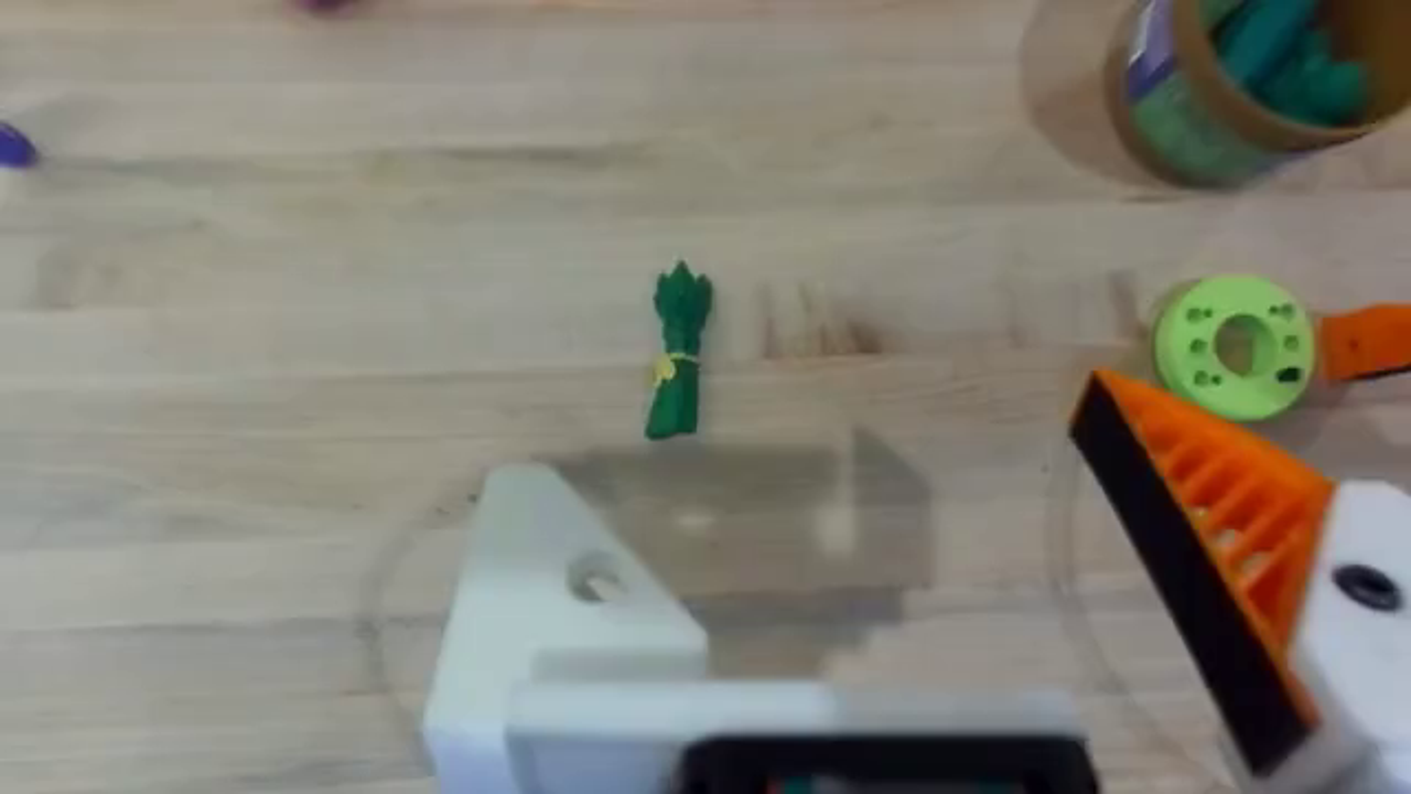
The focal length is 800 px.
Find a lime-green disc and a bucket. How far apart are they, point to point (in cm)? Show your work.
Lime-green disc: pixel (1242, 305), depth ~ 49.5 cm
Bucket: pixel (1198, 129), depth ~ 47.6 cm
Difference in the image plane ~ 11.0 cm
Depth difference = 49.5 - 47.6 = 1.9 cm
Total distance = sqrt(difference in the image plane**2 + depth difference**2) = sqrt(11.0**2 + 1.9**2) = 11.2 cm
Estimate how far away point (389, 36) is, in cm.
53.9
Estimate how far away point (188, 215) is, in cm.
51.0
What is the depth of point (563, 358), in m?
0.499
